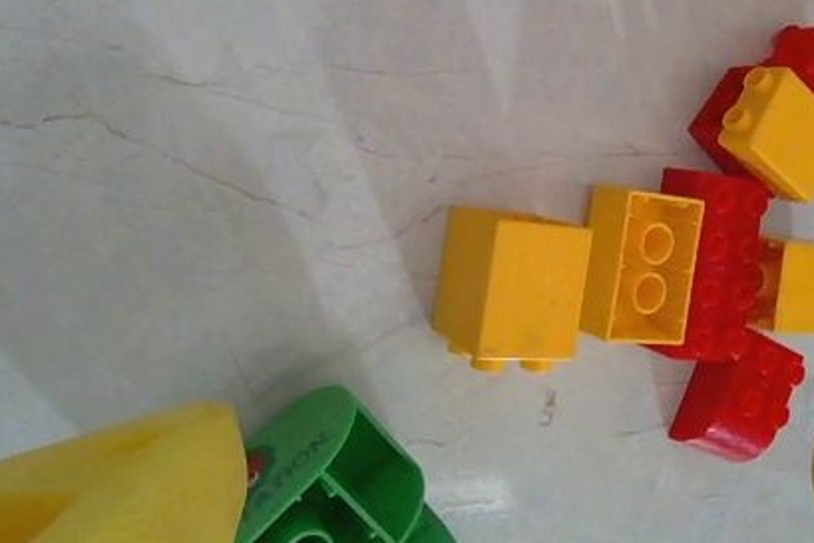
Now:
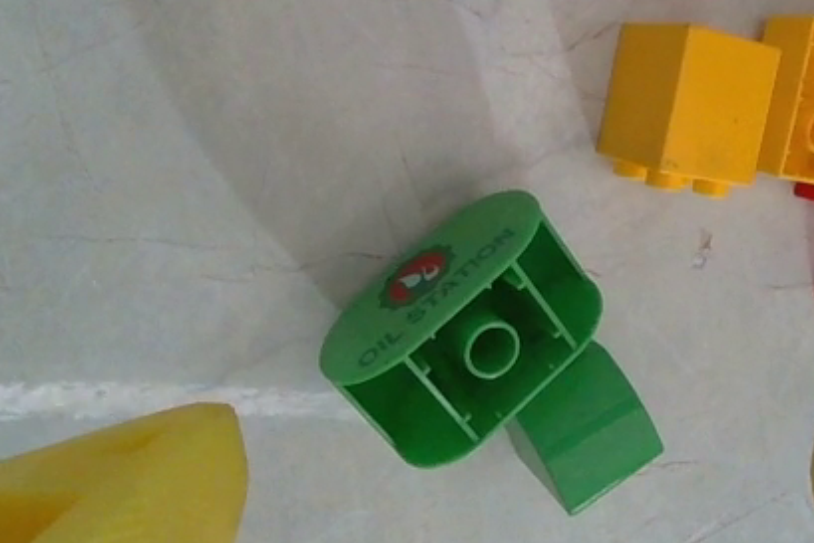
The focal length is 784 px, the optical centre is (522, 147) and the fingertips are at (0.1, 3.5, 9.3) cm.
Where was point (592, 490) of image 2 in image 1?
out of view
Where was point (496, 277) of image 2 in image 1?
[306, 489]
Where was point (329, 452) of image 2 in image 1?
out of view
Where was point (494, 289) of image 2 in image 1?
[305, 500]
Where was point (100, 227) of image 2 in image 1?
out of view
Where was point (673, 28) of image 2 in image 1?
[489, 217]
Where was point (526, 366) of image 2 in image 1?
out of view
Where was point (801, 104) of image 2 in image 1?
[623, 271]
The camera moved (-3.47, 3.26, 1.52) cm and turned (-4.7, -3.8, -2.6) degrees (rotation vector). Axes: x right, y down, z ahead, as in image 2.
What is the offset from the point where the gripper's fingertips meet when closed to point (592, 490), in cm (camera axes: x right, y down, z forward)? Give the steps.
Match in image 1: out of view, so can't triangulate
Depth by eye ≈ 20.3 cm
Right of the camera = (x - centre x) · depth / focal length = (592 - 522) · 20.3 / 784 = 1.8 cm
Down from the camera = (y - centre y) · depth / focal length = (490 - 147) · 20.3 / 784 = 8.9 cm
From the fingertips = (right, down, depth) - fingertips = (1.8, 8.9, 20.3) - (0.1, 3.5, 9.3) = (1.7, 5.4, 11.0) cm
Between the fingers? no
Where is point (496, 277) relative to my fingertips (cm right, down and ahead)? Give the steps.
Match in image 1: (306, 489)
Lens distortion: small
Without the rotation = (306, 489) rotated by (4.7, 3.8, 2.6) degrees = (354, 402)
Disparity in x = 354 - 496 = -142 px
Pixels from centre = 354 - 522 = -168 px
Depth = (focal length · move right - pixels from centre · move ahead) / disparity = (784 · (-3.47) - (-168) · 1.52) / (-142) = (-2720.48 - (-255.36)) / (-142) = -2465.12 / (-142) = 17.4 cm
Right of the camera = (x - centre x) · depth / focal length = (496 - 522) · 17.4 / 784 = -0.6 cm
Down from the camera = (y - centre y) · depth / focal length = (277 - 147) · 17.4 / 784 = 2.9 cm
From the fingertips = (right, down, depth) - fingertips = (-0.6, 2.9, 17.4) - (0.1, 3.5, 9.3) = (-0.7, -0.6, 8.1) cm
Between the fingers? no
